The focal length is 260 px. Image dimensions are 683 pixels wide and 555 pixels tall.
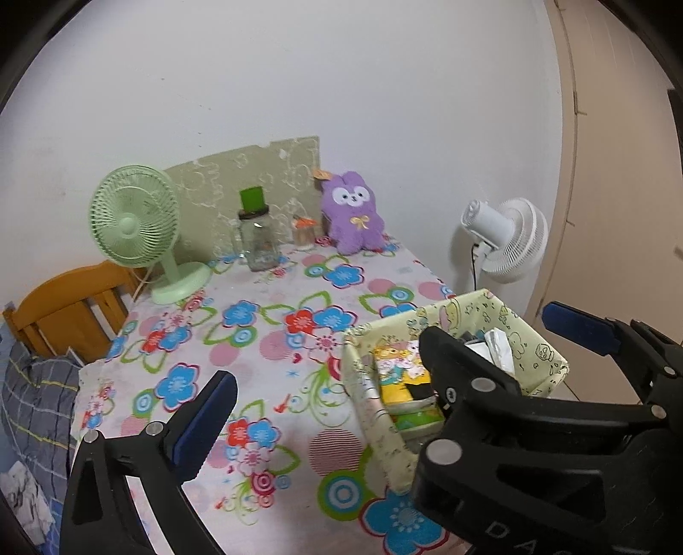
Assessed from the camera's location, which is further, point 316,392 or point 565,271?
point 565,271

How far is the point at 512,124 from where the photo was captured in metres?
0.65

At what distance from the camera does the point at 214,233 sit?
63.3cm

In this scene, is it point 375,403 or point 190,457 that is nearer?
point 190,457

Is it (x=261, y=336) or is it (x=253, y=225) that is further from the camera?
(x=253, y=225)

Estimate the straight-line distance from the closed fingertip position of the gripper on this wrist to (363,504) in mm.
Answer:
175

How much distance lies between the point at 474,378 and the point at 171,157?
73.3cm

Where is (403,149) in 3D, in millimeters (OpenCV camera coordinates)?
(167, -421, 647)

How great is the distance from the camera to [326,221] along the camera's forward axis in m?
0.70

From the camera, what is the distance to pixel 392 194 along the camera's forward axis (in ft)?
2.35

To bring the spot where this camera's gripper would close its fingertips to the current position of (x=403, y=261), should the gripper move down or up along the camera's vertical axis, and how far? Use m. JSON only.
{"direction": "up", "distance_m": 0.117}

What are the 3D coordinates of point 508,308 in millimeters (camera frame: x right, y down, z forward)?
(189, 12, 261)

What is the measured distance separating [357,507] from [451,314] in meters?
0.23

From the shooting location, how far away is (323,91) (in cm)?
50.6

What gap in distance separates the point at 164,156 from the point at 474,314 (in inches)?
29.19

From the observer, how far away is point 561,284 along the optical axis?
36.11 inches

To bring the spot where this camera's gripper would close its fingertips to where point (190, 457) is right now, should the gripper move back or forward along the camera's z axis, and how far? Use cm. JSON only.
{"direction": "back", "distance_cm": 6.4}

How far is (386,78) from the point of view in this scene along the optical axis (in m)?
0.51

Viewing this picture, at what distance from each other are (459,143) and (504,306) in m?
0.66

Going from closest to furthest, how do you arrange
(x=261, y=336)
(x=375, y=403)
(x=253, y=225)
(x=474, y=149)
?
(x=375, y=403) → (x=261, y=336) → (x=253, y=225) → (x=474, y=149)

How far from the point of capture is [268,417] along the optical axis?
0.929 ft

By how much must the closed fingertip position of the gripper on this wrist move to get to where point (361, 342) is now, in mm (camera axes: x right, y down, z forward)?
(18, 10, 135)

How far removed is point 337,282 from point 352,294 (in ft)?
0.18

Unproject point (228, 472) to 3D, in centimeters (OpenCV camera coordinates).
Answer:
(-12.7, 19.0, 22.1)

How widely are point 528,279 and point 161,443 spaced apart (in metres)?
1.42

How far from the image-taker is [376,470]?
224 millimetres

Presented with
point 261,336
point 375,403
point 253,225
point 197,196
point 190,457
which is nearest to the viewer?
point 190,457
